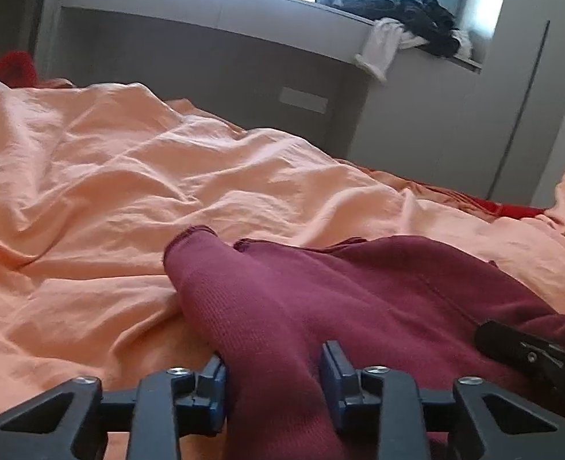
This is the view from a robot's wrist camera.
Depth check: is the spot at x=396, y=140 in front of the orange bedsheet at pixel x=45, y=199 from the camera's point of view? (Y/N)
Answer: N
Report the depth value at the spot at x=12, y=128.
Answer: ~48 cm
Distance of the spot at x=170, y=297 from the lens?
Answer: ~27 cm
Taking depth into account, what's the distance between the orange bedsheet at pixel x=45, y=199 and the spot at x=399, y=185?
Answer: ~102 cm
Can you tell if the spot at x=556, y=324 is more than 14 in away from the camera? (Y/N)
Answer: N
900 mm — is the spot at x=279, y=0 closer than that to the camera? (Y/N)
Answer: N
